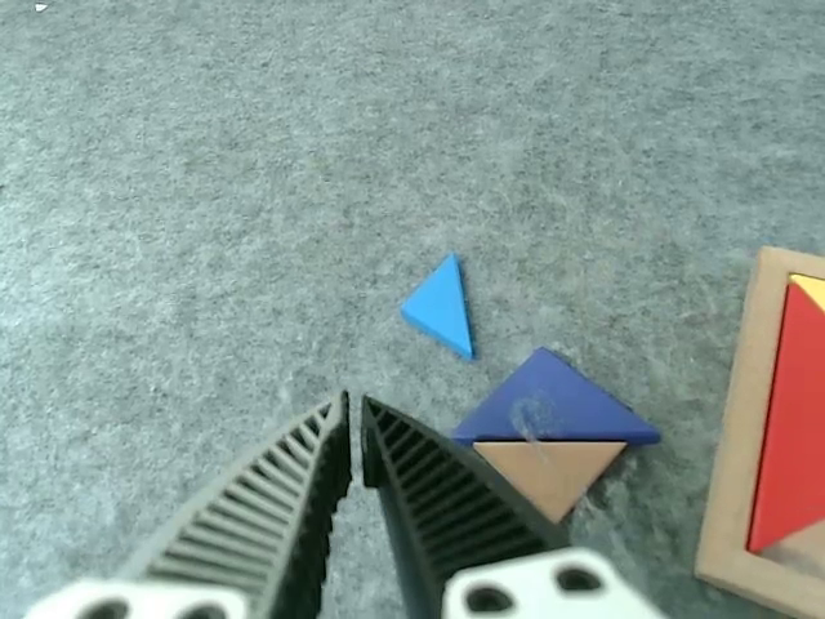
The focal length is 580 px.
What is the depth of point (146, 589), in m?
0.073
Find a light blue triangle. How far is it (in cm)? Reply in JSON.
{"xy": [441, 311], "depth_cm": 22.1}
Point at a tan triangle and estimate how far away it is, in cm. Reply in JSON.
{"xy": [553, 471], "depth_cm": 17.7}
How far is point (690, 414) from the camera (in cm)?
18.9
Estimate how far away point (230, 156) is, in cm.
29.5
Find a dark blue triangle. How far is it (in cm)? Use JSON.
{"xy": [554, 406], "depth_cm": 18.8}
